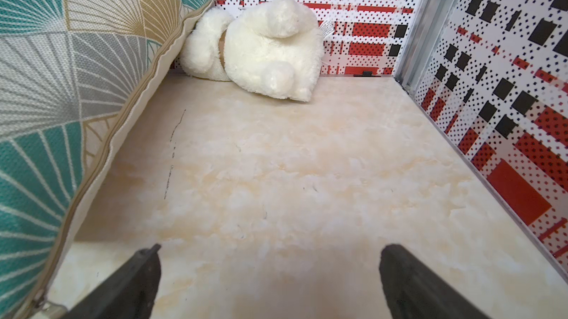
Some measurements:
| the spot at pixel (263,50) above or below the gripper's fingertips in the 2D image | Above. |
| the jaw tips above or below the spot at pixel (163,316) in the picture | Above. |
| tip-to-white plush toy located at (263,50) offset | Left: 1.1 cm, up: 3.3 cm, forward: 28.5 cm. |
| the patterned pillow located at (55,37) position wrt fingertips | Left: 15.9 cm, up: 6.8 cm, forward: 12.0 cm. |
